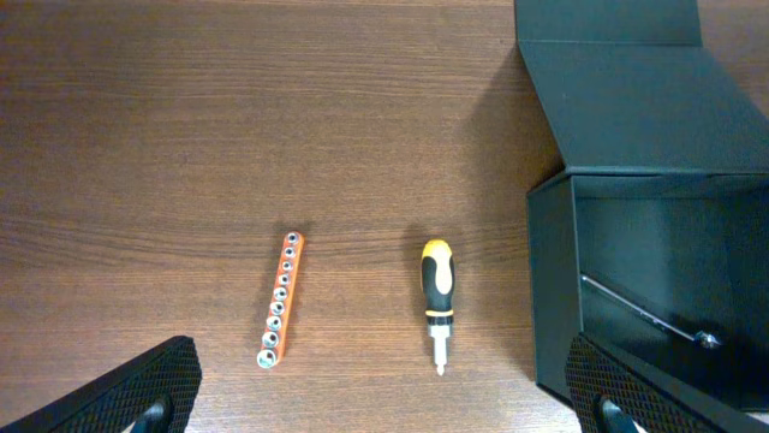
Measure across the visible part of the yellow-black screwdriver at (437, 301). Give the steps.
Actual span ≈ 12.0 cm
Edge pixels: (437, 239), (437, 372)
Apparent span = 372 − 239 = 133 px
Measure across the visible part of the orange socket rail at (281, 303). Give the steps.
Actual span ≈ 12.0 cm
Edge pixels: (267, 368), (298, 233)
Apparent span = √((298 − 267)² + (368 − 233)²) = 139 px
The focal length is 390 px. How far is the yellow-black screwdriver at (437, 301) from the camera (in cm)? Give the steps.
Distance from the camera = focal length × actual span / apparent span = 390 × 12.0 / 133 = 35.2 cm
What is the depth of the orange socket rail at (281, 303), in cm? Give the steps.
Distance from the camera = focal length × actual span / apparent span = 390 × 12.0 / 139 = 33.7 cm
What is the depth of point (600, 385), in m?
0.082
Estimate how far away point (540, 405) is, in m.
0.356
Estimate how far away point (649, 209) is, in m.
0.387
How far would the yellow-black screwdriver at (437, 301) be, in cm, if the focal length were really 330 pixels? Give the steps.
Distance from the camera = focal length × actual span / apparent span = 330 × 12.0 / 133 = 29.8 cm
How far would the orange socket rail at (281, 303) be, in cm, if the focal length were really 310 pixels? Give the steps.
Distance from the camera = focal length × actual span / apparent span = 310 × 12.0 / 139 = 26.8 cm
